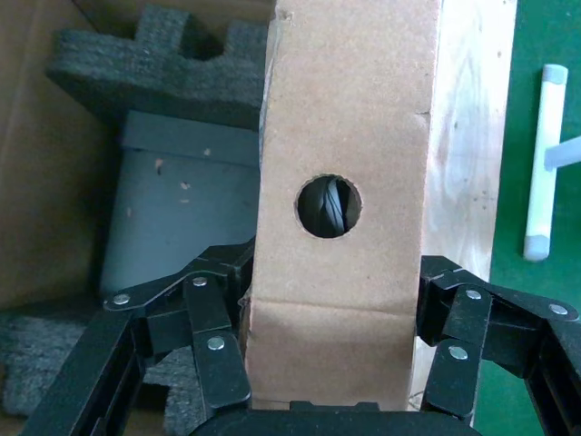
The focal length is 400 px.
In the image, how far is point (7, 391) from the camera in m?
0.324

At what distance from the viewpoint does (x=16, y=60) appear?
0.320 metres

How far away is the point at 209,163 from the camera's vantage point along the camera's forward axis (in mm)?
435

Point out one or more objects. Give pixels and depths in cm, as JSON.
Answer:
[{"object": "box", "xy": [345, 109], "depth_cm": 11.5}, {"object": "foam", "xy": [167, 63], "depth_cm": 35.2}]

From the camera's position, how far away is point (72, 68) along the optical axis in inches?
13.55

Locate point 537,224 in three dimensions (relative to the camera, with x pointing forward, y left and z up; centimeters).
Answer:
(108.6, -68.4, -1.9)

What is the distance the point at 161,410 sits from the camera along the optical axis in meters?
0.383

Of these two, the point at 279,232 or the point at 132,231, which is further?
the point at 132,231

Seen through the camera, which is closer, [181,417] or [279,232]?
[279,232]

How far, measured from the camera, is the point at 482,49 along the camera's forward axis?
0.992 m

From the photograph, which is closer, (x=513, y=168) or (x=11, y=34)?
(x=11, y=34)

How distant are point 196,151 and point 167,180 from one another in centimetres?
4.8

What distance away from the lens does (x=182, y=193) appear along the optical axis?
17.07 inches

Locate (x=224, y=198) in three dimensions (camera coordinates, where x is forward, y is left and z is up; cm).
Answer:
(43.5, 7.2, 2.1)

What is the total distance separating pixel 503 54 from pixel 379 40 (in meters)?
1.089

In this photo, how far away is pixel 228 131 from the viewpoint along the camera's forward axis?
41.8 cm

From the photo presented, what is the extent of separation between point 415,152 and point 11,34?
0.346 metres

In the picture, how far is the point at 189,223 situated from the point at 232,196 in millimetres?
56
